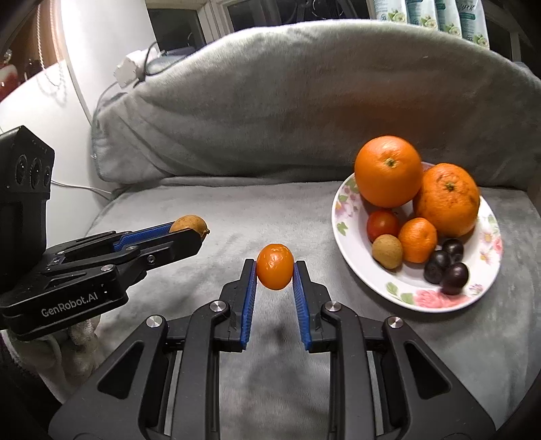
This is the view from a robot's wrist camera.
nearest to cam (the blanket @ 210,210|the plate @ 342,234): The plate.
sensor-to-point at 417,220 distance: 14.0 cm.
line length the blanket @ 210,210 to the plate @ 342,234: 17.8 cm.
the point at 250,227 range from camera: 23.0 cm.
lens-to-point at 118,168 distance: 33.0 cm.
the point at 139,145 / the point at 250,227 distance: 27.4 cm.
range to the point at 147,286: 19.9 cm.
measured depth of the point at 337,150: 21.9 cm.
